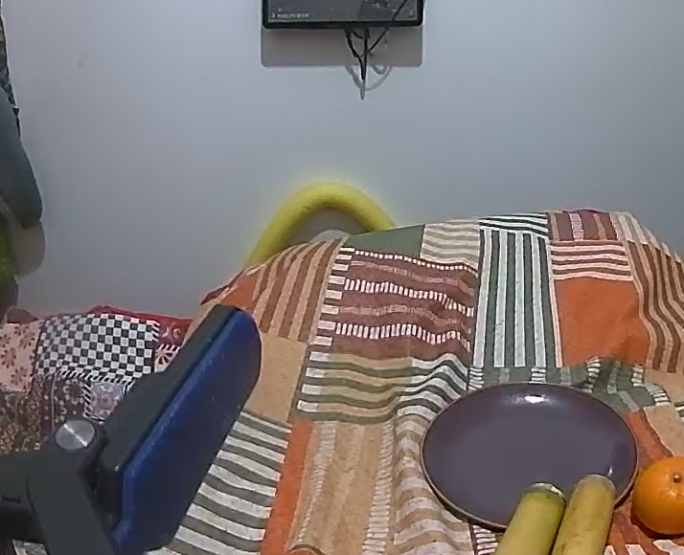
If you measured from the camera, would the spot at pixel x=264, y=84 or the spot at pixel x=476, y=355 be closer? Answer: the spot at pixel x=476, y=355
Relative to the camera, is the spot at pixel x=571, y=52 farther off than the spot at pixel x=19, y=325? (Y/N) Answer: Y
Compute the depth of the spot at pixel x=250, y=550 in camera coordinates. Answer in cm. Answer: approx. 44.9 cm
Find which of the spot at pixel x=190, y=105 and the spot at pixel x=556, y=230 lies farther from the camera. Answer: the spot at pixel x=190, y=105
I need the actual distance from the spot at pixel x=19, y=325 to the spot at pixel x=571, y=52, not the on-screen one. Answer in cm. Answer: approx. 148.4 cm
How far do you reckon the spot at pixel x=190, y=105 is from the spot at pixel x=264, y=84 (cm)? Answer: approx. 21.2 cm
